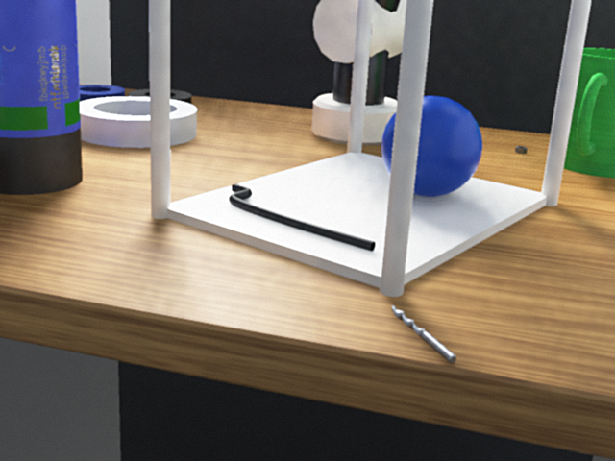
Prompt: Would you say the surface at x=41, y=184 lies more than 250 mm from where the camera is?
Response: Yep.

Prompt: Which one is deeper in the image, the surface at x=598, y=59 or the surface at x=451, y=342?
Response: The surface at x=598, y=59.

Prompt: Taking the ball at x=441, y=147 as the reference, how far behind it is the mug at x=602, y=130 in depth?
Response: Approximately 140 mm.

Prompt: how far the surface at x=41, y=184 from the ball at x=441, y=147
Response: Approximately 274 mm.

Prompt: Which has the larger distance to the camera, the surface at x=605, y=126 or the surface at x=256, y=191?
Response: The surface at x=605, y=126.

